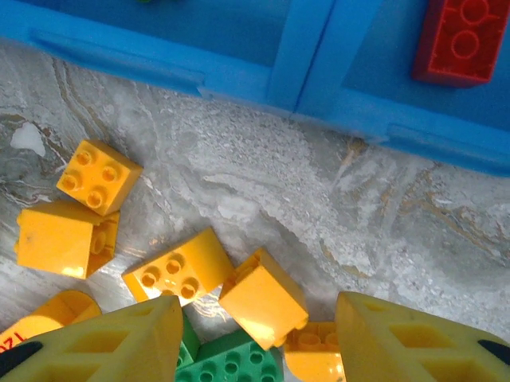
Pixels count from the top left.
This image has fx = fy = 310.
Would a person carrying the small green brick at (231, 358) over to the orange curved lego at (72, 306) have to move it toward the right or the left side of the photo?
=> left
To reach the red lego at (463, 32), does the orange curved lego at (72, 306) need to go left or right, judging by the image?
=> right
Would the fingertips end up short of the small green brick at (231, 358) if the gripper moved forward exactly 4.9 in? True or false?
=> false
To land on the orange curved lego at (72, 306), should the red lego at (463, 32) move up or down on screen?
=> down
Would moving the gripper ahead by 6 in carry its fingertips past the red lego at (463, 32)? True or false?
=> true
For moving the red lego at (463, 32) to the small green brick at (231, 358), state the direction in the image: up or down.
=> down
